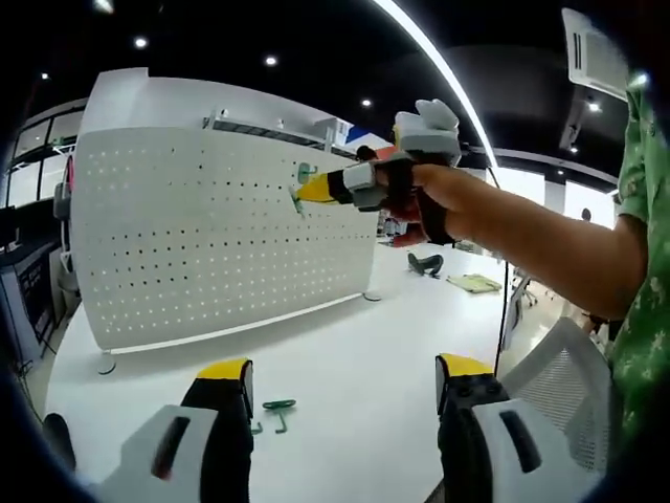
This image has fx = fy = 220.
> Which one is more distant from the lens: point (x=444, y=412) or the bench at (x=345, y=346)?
The bench at (x=345, y=346)
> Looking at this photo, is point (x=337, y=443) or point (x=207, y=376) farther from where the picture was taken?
Point (x=337, y=443)
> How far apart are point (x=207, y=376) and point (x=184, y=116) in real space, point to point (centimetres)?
290.7cm
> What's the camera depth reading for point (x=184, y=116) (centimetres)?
169.2cm
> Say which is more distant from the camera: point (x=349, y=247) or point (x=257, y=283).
Point (x=349, y=247)
